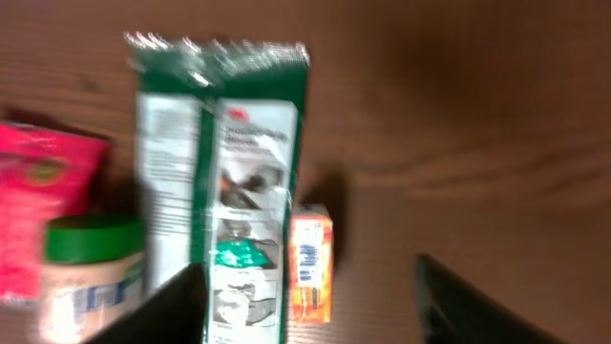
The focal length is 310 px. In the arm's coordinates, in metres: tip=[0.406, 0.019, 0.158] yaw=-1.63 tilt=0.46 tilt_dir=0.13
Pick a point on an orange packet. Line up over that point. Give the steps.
Orange packet: pixel (310, 247)
Going straight down, the gripper lands at: (318, 226)
Offset right in the picture ≈ -0.005 m
Offset up in the picture ≈ -0.015 m
Picture right, in the arm's axes = (cos(yaw), sin(yaw)) = (cos(-1.63), sin(-1.63)) = (-0.059, -0.998)
Picture up, in the arm's axes = (-sin(yaw), cos(yaw)) = (0.998, -0.059)
Move = offset right × picture right + offset up × picture up = -0.005 × (-0.059, -0.998) + (-0.015) × (0.998, -0.059) = (-0.015, 0.006) m
Target = tip + move = (0.406, 0.019) + (-0.015, 0.006) = (0.391, 0.025) m
Length of the move = √((-0.015)² + 0.006²) = 0.016 m
Already lined up (within 0.02 m)? 0.016 < 0.02, so yes
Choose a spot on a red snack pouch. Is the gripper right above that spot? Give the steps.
Red snack pouch: pixel (50, 159)
Going straight down, the gripper lands at: (318, 226)
Offset right in the picture ≈ -0.227 m
Offset up in the picture ≈ 0.047 m
Picture right, in the arm's axes = (cos(yaw), sin(yaw)) = (cos(-1.63), sin(-1.63)) = (-0.059, -0.998)
Picture up, in the arm's axes = (-sin(yaw), cos(yaw)) = (0.998, -0.059)
Move = offset right × picture right + offset up × picture up = -0.227 × (-0.059, -0.998) + 0.047 × (0.998, -0.059) = (0.060, 0.224) m
Target = tip + move = (0.406, 0.019) + (0.060, 0.224) = (0.466, 0.243) m
Length of the move = √(0.060² + 0.224²) = 0.232 m
Lined up (within 0.02 m)? 0.232 ≥ 0.02, so no
